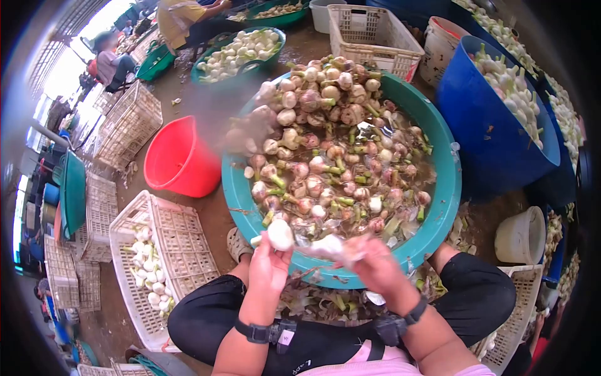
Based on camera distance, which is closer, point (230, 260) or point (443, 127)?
point (443, 127)

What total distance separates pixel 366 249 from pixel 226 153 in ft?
1.592

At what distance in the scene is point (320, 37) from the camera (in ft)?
3.288

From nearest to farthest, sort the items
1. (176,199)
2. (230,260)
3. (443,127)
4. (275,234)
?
(275,234) < (443,127) < (230,260) < (176,199)

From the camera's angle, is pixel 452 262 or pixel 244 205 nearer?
pixel 452 262

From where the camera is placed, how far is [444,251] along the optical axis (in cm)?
39.2

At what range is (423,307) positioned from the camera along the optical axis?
22.8 centimetres

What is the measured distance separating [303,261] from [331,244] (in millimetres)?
284

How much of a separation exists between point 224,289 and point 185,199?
0.544 m

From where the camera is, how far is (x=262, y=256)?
32.5 centimetres

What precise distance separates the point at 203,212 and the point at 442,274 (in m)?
0.894

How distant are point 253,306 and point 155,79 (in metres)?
2.014

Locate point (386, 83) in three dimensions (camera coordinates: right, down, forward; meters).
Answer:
(0.343, -0.411, 0.604)

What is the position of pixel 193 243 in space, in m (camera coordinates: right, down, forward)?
(-0.386, 0.199, 0.621)

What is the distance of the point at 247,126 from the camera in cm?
55.5

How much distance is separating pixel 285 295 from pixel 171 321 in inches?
16.62

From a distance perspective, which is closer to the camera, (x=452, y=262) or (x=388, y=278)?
(x=388, y=278)

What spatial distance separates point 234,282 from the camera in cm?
45.3

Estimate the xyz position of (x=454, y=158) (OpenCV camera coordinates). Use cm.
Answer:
(49.7, -10.2, 45.2)

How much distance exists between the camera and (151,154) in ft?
1.942

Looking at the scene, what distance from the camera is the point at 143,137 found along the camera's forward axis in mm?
936

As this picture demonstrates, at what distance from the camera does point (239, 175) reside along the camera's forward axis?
570 millimetres

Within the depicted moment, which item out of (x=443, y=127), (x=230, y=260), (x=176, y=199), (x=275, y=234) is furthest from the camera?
(x=176, y=199)
